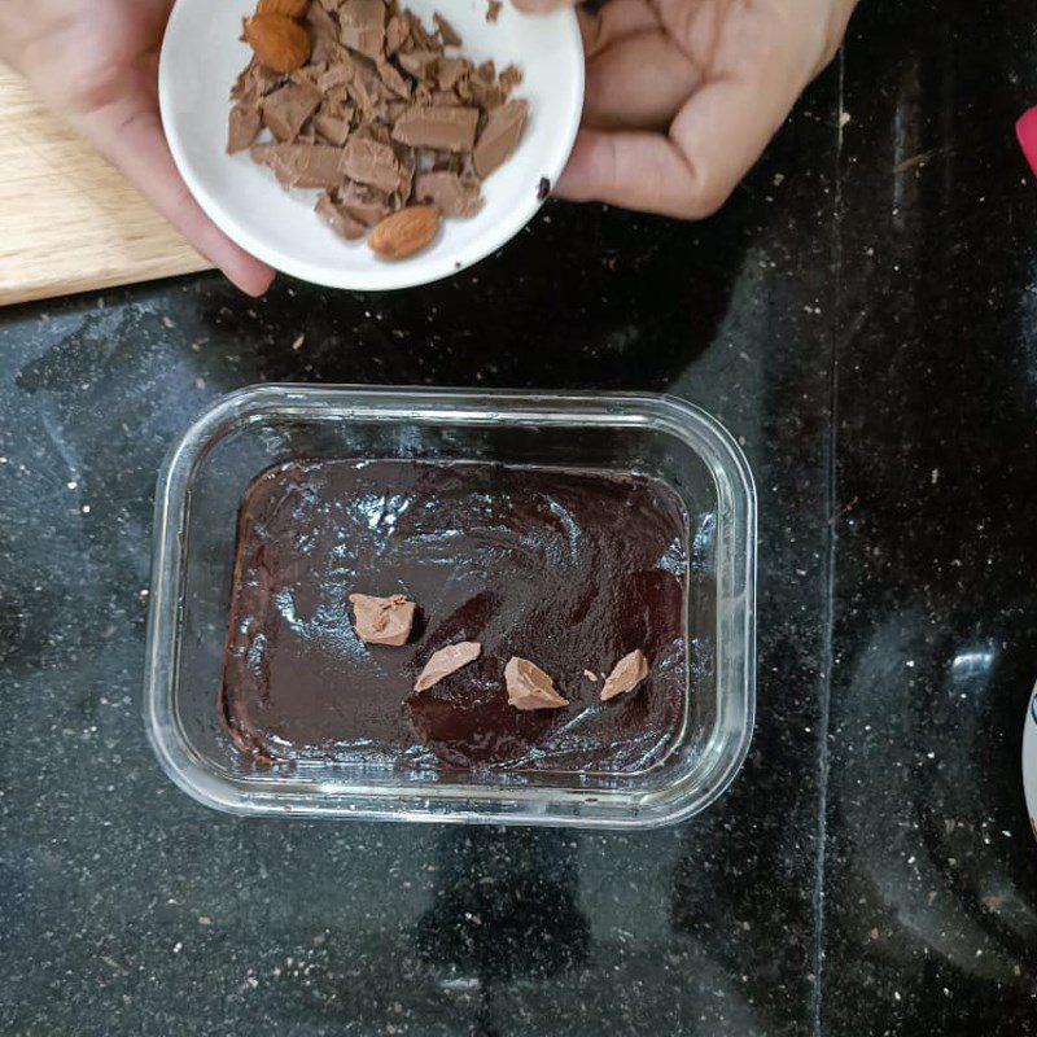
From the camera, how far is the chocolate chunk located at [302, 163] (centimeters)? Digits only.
42.4

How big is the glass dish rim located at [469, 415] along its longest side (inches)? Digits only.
6.8

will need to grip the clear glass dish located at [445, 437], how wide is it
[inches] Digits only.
6.8

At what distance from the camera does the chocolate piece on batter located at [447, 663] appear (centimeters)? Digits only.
44.1

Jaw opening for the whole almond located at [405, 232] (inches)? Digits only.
0.5

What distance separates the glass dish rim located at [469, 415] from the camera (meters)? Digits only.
0.457

